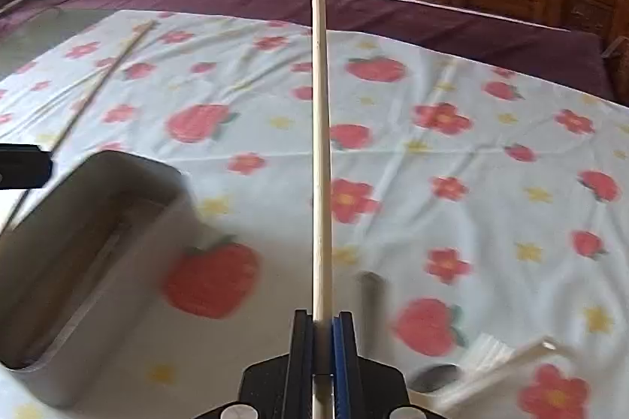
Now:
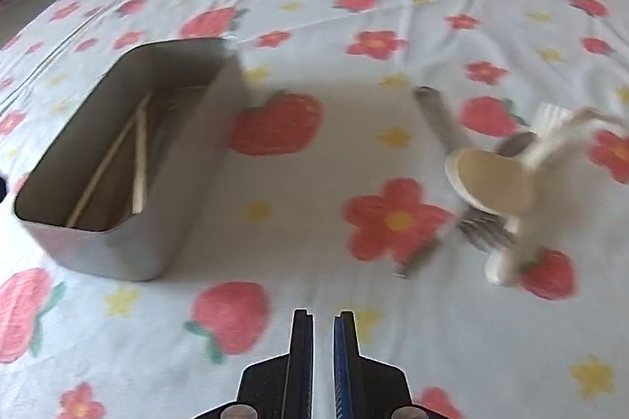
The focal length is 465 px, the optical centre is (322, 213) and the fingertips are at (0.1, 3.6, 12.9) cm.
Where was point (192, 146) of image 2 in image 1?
[126, 280]
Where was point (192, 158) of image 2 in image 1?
[121, 294]
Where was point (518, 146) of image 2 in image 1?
[438, 381]
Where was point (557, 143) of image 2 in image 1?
[484, 385]
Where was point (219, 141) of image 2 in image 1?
[153, 280]
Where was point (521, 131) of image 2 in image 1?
[449, 361]
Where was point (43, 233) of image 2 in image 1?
out of view
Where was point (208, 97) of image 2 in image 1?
[157, 227]
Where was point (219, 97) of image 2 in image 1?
[167, 230]
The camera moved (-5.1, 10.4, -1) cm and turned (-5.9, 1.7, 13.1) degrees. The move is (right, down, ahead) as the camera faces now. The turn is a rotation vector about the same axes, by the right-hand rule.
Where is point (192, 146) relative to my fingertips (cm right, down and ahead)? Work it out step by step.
Match in image 1: (126, 280)
Lens distortion: too large to triangulate
Depth by eye ≈ 29.7 cm
Right of the camera ≈ -8.6 cm
Down from the camera ≈ -4.4 cm
Offset = (right, down, depth) − fingertips = (-8.6, -4.4, 29.7) − (0.1, 3.6, 12.9) = (-8.7, -8.0, 16.8) cm
Between the fingers? no
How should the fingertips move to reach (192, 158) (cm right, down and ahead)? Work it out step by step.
Match in image 1: (121, 294)
Lens distortion: too large to triangulate
Depth by eye ≈ 30.1 cm
Right of the camera ≈ -8.7 cm
Down from the camera ≈ -3.6 cm
Offset = (right, down, depth) − fingertips = (-8.7, -3.6, 30.1) − (0.1, 3.6, 12.9) = (-8.8, -7.2, 17.2) cm
Between the fingers? no
